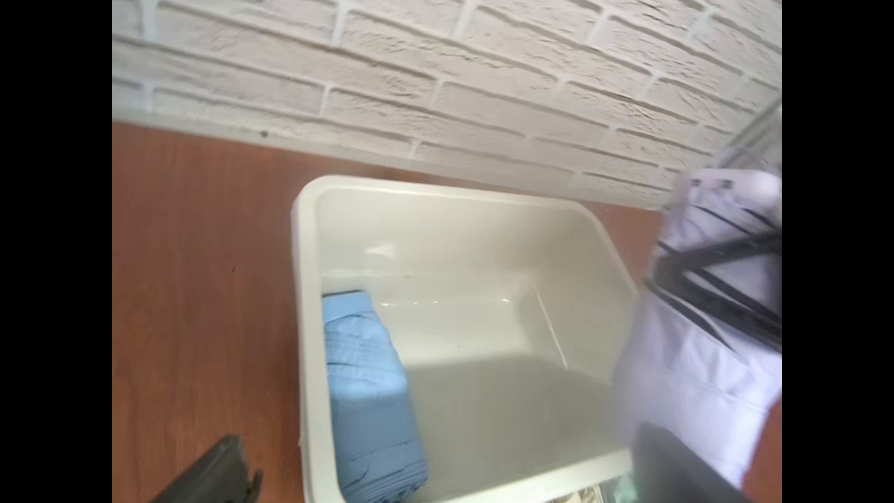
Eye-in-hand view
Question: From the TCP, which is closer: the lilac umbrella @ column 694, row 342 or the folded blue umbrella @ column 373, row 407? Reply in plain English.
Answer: Of the lilac umbrella @ column 694, row 342 and the folded blue umbrella @ column 373, row 407, the one with less distance to the fingertips is the lilac umbrella.

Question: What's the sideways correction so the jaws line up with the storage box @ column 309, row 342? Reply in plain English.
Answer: Measured sideways from the fingers, the position of the storage box @ column 309, row 342 is 3.0 inches left.

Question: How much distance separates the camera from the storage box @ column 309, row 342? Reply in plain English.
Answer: Seen from the camera, the storage box @ column 309, row 342 lies at a depth of 8.9 inches.

